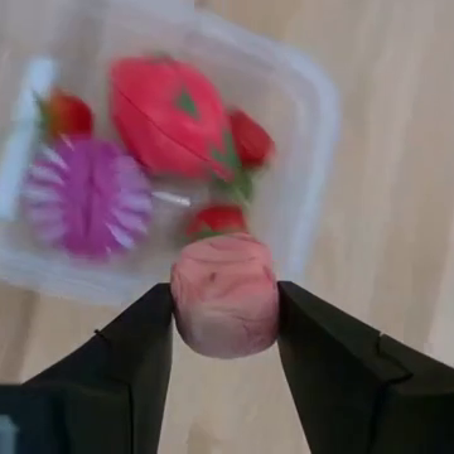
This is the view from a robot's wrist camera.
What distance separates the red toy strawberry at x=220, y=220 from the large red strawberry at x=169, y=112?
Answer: 5.6 centimetres
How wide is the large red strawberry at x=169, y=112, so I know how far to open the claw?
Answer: 4.7 centimetres
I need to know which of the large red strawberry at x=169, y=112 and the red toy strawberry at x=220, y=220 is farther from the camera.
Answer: the red toy strawberry
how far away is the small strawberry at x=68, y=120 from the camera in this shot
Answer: 18.0 centimetres
